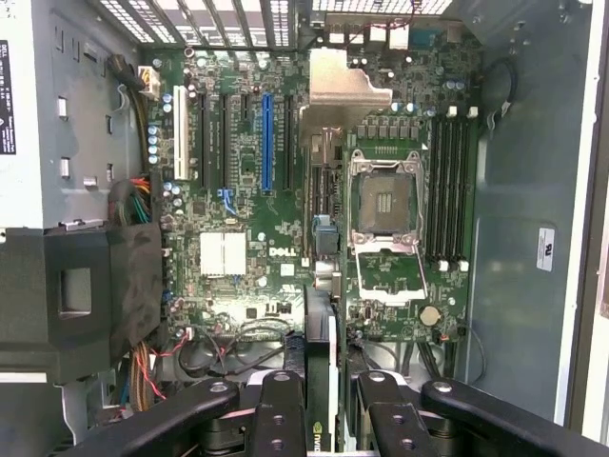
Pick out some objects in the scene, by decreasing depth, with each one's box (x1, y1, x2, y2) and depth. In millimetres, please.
1. green computer motherboard: [148, 29, 481, 341]; 369 mm
2. silver metal bracket: [59, 369, 116, 446]; 283 mm

